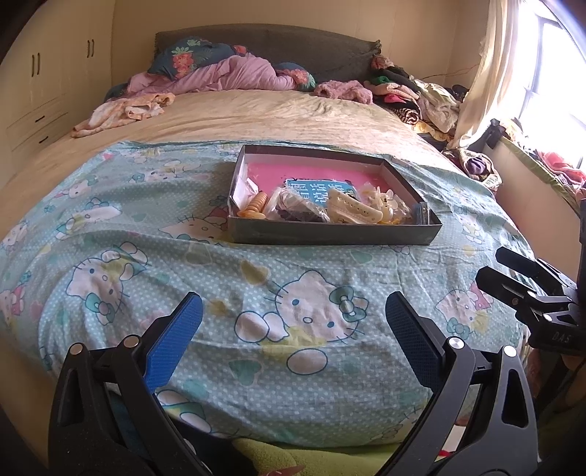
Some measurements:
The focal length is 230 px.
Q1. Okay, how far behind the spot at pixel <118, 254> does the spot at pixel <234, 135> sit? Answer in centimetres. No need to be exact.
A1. 32 centimeters

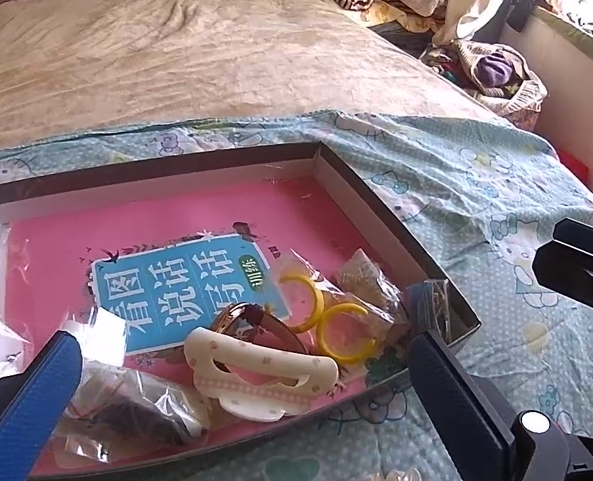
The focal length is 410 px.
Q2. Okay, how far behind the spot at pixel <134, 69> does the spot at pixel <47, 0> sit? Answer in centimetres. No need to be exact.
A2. 36 centimeters

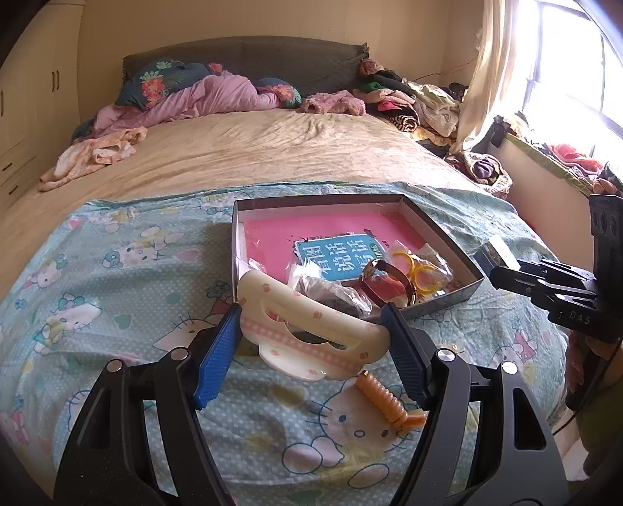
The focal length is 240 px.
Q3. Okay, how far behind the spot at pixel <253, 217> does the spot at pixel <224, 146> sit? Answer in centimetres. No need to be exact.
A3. 30 centimeters

